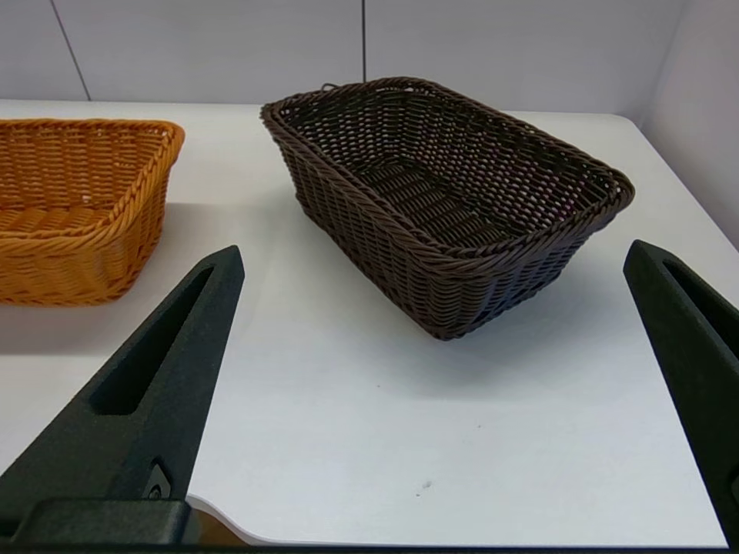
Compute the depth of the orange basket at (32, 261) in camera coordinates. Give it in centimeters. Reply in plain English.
The scene depth at the orange basket at (32, 261) is 35 centimeters.

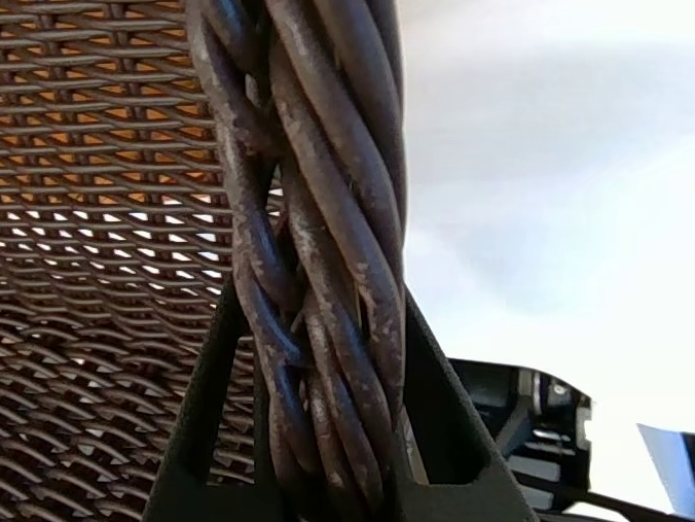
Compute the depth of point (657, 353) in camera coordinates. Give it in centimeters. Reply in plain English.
The scene depth at point (657, 353) is 36 centimeters.

